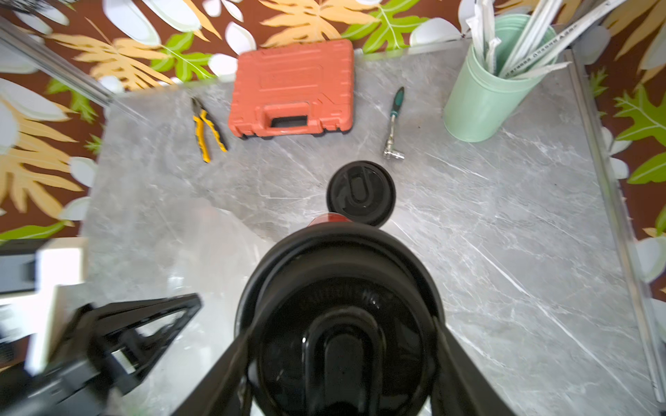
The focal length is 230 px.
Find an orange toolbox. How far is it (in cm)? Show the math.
Location: (292, 89)
Edges: (233, 92), (353, 85)
Size in pixels = √((353 - 233)² + (92 - 85)²) = 120 px
Physical size ≈ 26.6 cm
Distance from the camera = focal length × physical size / size in pixels = 230 × 26.6 / 120 = 51.0 cm
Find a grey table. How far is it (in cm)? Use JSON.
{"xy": [504, 234], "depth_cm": 41.3}
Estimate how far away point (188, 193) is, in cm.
54.6
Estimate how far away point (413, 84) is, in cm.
50.7
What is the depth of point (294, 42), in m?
0.541
